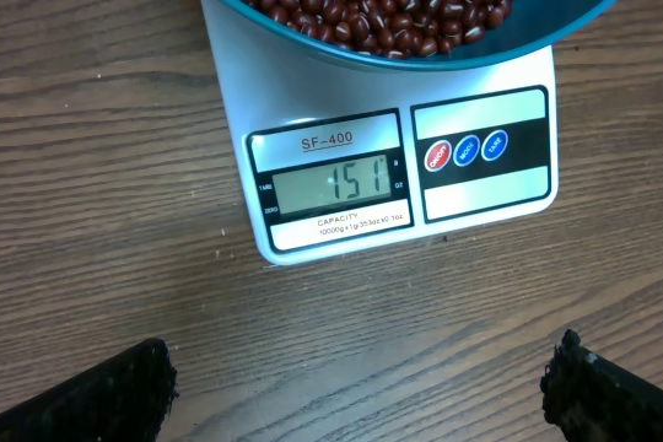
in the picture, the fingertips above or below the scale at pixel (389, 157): below
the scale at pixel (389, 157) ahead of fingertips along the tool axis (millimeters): 108
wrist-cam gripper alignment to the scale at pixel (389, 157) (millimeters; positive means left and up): [-10, 18]
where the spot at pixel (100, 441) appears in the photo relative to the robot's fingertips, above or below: below
